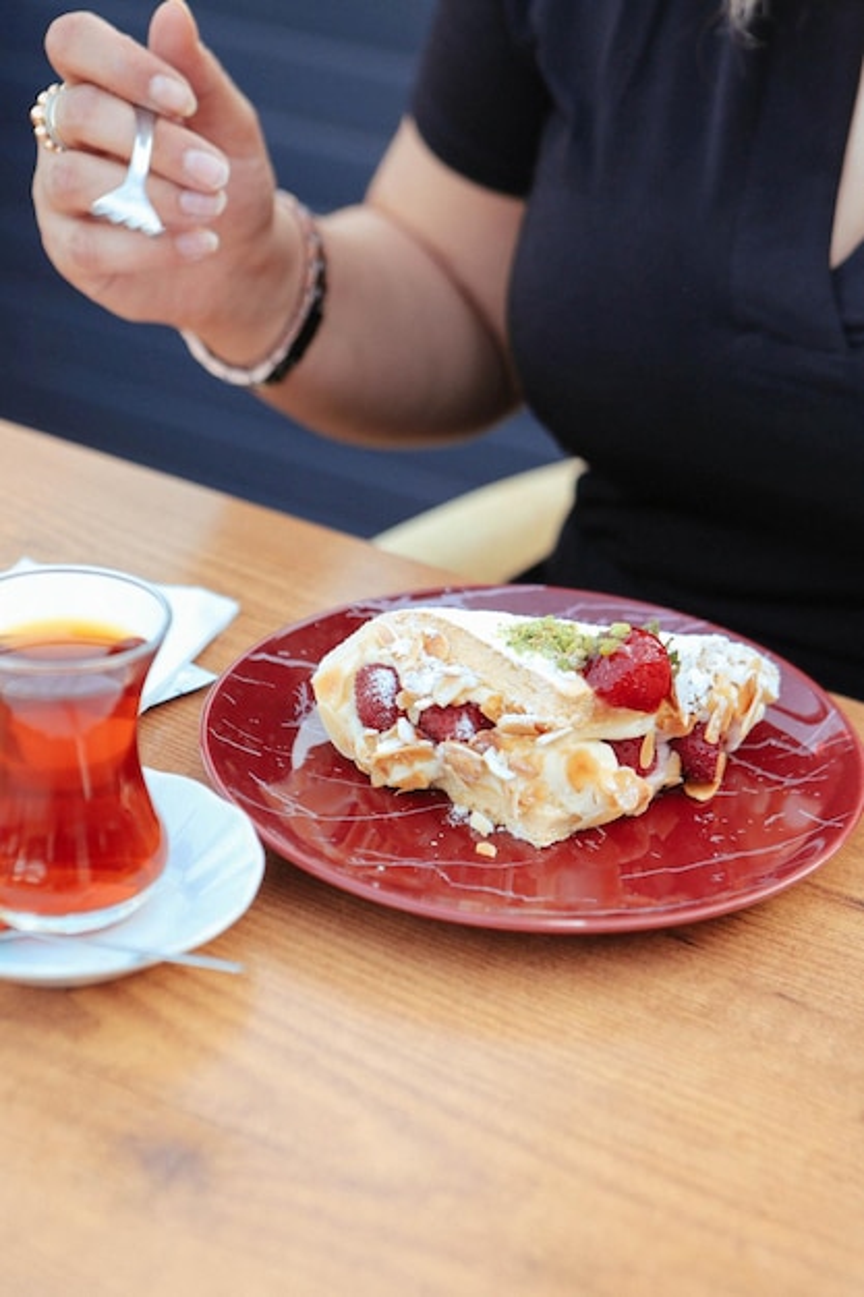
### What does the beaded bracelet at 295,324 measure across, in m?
About 0.06 m

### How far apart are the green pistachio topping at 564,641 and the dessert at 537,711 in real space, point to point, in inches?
About 1 in

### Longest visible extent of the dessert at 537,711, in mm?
About 129 mm

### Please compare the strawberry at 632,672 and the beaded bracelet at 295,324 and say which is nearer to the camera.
The strawberry

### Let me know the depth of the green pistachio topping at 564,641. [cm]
About 69 cm

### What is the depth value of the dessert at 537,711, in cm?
About 67 cm

